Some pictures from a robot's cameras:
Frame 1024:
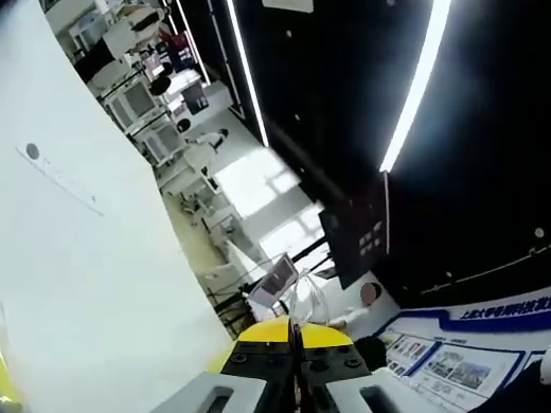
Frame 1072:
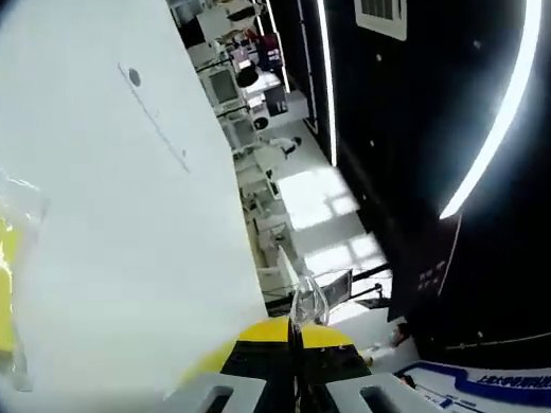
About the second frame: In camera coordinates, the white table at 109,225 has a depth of 0.19 m.
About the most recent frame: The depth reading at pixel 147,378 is 0.14 m.
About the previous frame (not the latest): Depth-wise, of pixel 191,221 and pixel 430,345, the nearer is pixel 430,345.
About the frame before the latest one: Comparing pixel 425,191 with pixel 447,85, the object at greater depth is pixel 425,191.
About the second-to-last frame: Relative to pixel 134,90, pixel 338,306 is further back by 2.35 m.
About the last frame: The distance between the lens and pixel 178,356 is 0.21 m.
